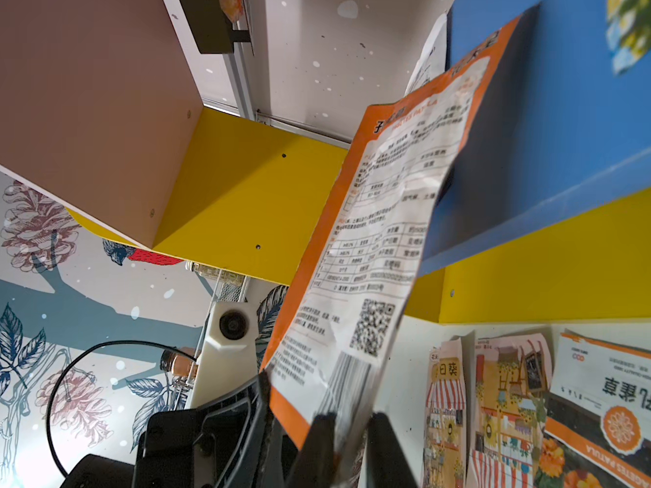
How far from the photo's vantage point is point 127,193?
0.345m

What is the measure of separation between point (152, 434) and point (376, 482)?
17.2 cm

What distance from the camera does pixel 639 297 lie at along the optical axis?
18.5 centimetres

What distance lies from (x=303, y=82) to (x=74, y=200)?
494 millimetres

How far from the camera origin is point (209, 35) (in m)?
0.348

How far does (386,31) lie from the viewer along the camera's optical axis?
1.636 ft

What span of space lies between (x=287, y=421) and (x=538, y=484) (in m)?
0.220

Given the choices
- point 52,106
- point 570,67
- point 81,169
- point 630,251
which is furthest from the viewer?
point 81,169

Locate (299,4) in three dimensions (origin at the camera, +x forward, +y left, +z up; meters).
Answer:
(0.500, 0.039, 0.338)

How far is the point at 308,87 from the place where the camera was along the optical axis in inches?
26.45

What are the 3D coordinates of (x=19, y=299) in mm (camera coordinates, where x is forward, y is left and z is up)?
(741, 642, -108)

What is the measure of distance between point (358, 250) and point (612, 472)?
0.670ft

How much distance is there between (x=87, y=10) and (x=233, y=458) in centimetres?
29.1

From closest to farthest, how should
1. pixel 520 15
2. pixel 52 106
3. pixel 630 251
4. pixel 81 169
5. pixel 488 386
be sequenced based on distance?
1. pixel 520 15
2. pixel 630 251
3. pixel 52 106
4. pixel 81 169
5. pixel 488 386

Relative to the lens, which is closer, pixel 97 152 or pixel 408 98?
pixel 408 98

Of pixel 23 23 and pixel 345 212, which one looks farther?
pixel 23 23

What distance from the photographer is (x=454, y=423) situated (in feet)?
1.196

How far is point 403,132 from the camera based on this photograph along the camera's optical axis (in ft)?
0.501

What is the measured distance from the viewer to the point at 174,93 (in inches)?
15.22

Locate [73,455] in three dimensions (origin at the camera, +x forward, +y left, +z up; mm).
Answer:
(705, 505, -397)

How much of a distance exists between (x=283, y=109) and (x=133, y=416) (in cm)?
69.7

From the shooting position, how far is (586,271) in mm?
225

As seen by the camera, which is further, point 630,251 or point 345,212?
point 630,251
